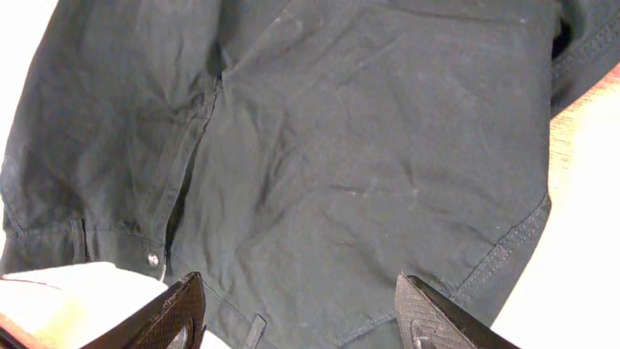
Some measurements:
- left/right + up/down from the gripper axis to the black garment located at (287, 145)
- left by 1.9 centimetres, then down by 2.2 centimetres
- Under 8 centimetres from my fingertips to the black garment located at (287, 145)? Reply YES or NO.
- NO
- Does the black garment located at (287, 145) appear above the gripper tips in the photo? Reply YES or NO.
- YES
